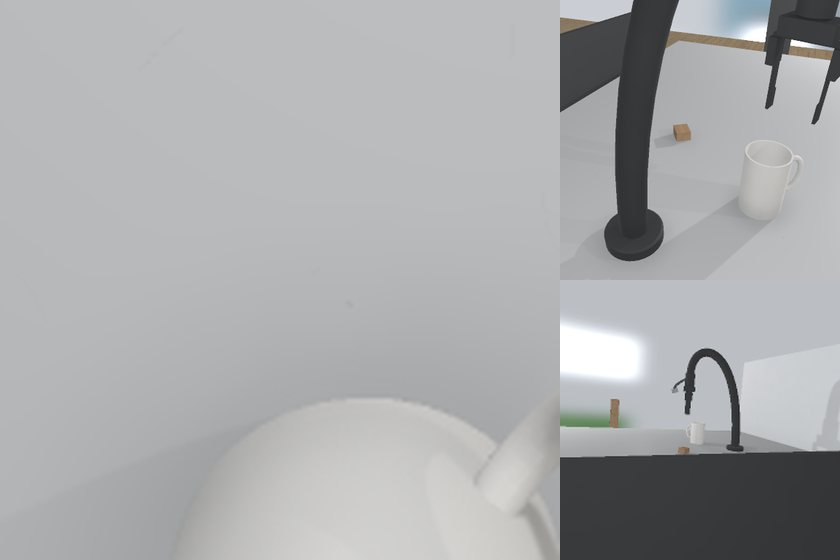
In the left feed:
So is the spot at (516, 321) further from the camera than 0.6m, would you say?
No.
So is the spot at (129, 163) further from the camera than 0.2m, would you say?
Yes.
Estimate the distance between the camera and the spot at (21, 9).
Approx. 0.268m.
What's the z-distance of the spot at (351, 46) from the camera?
Approx. 0.266m.
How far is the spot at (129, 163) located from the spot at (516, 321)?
Approx. 0.077m.
